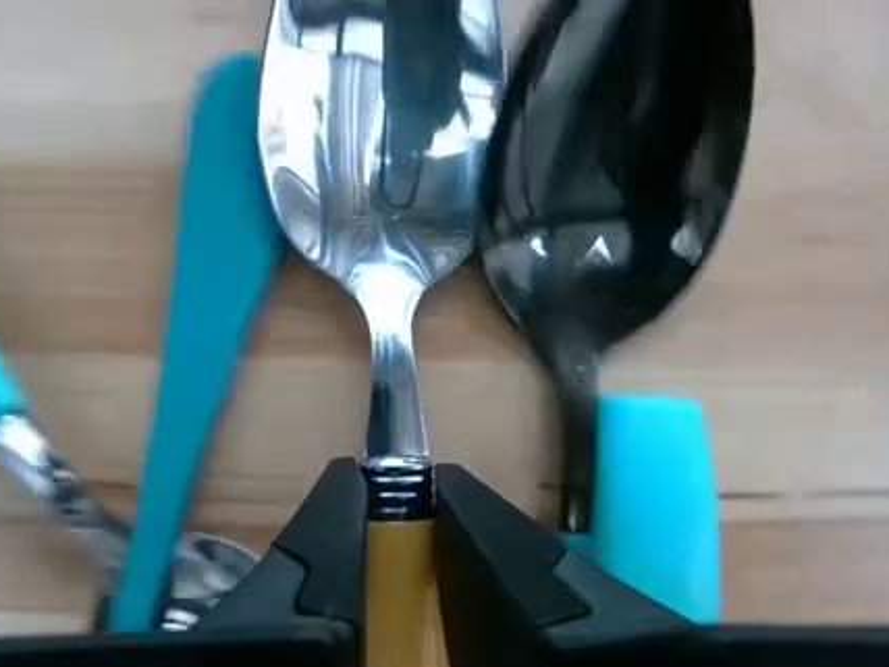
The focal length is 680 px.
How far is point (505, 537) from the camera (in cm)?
7.8
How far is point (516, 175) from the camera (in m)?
0.108
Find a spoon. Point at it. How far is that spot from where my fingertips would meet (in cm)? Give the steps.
Where the fingertips would meet: pixel (414, 488), depth ≈ 10.9 cm
Spoon: pixel (620, 136), depth ≈ 10.8 cm
Ahead = object depth - fingertip depth = 10.8 - 10.9 = -0.1 cm
Right of the fingertips ≈ 3.3 cm
Down from the fingertips ≈ -5.7 cm
Total distance = √(ahead² + right² + down²) = √((-0.1)² + 3.3² + (-5.7)²) = 6.6 cm
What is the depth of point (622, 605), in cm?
6.3
